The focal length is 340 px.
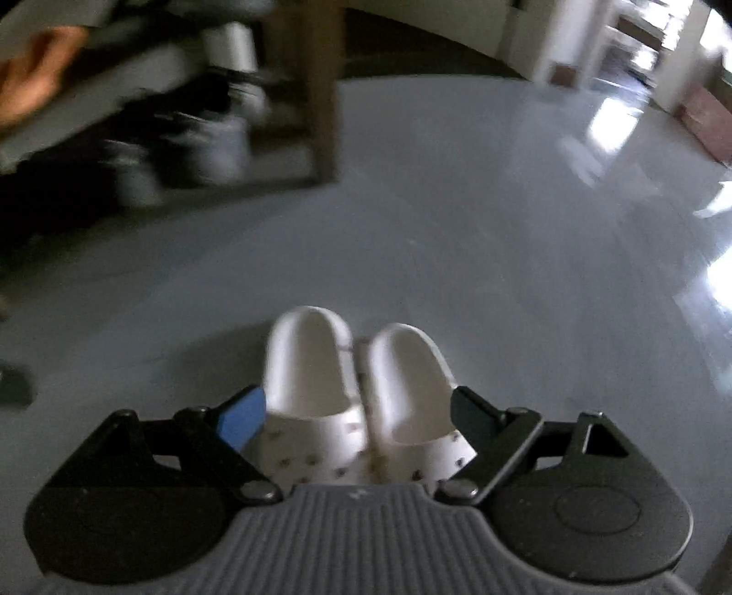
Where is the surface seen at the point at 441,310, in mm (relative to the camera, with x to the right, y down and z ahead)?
(91, -3, 425)

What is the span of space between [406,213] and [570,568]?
0.49 meters

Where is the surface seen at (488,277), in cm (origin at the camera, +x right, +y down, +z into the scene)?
(16.4, -4.8, 45.1)

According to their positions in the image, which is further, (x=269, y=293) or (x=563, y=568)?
(x=269, y=293)

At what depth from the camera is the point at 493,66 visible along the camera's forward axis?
2.604ft

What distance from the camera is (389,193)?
0.50m

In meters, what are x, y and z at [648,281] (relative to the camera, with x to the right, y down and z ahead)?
(0.515, -0.057, 0.475)

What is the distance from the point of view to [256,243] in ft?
1.47

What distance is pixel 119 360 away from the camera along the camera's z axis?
1.176ft

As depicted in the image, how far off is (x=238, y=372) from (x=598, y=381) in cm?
47.0

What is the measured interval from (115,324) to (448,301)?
0.46 metres

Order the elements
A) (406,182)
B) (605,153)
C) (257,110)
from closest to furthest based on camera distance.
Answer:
(257,110) → (406,182) → (605,153)

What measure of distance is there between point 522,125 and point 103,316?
0.89 metres

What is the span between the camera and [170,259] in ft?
1.41

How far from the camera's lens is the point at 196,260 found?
0.43 meters

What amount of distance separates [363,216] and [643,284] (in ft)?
1.68

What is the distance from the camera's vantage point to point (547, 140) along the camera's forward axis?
0.62 m

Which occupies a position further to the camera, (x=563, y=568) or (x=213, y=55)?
(x=213, y=55)

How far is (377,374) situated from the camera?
0.34m

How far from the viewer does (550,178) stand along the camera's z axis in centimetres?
56.2

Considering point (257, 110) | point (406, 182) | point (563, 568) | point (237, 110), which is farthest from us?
point (406, 182)

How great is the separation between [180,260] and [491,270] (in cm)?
44.3

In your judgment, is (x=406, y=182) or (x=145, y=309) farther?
(x=406, y=182)
